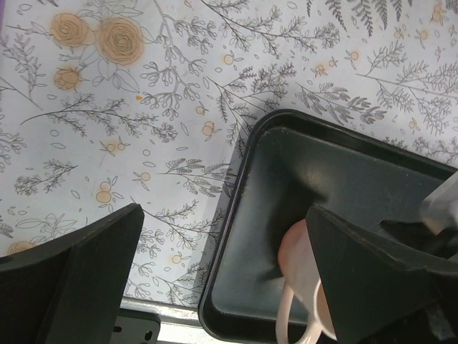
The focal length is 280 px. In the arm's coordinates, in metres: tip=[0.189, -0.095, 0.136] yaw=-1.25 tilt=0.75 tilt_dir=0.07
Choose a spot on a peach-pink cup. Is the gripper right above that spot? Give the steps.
Peach-pink cup: at (297, 265)
Where the gripper would land: (197, 175)
Gap right in the image ≈ 0.084 m
Gap up in the image ≈ -0.078 m
Image right, in the arm's axes = (cos(yaw), sin(yaw)) = (cos(-1.25), sin(-1.25)) = (0.315, -0.949)
Image up, in the arm's axes = (-sin(yaw), cos(yaw)) = (0.949, 0.315)
Move = gap right · image right + gap up · image up = 0.084 · (0.315, -0.949) + (-0.078) · (0.949, 0.315) = (-0.048, -0.104) m
Goal = tip + move = (0.189, -0.095) + (-0.048, -0.104) = (0.141, -0.199) m
Length of the move = √((-0.048)² + (-0.104)²) = 0.115 m
Lined up (within 0.02 m)? 0.115 ≥ 0.02, so no
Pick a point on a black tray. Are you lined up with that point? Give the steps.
Black tray: at (343, 172)
Where the gripper would land: (197, 175)
Gap right in the image ≈ 0.161 m
Gap up in the image ≈ -0.002 m
Image right, in the arm's axes = (cos(yaw), sin(yaw)) = (cos(-1.25), sin(-1.25)) = (0.315, -0.949)
Image up, in the arm's axes = (-sin(yaw), cos(yaw)) = (0.949, 0.315)
Move = gap right · image right + gap up · image up = 0.161 · (0.315, -0.949) + (-0.002) · (0.949, 0.315) = (0.049, -0.153) m
Goal = tip + move = (0.189, -0.095) + (0.049, -0.153) = (0.238, -0.248) m
Length of the move = √(0.049² + (-0.153)²) = 0.161 m
Lined up (within 0.02 m)? 0.161 ≥ 0.02, so no
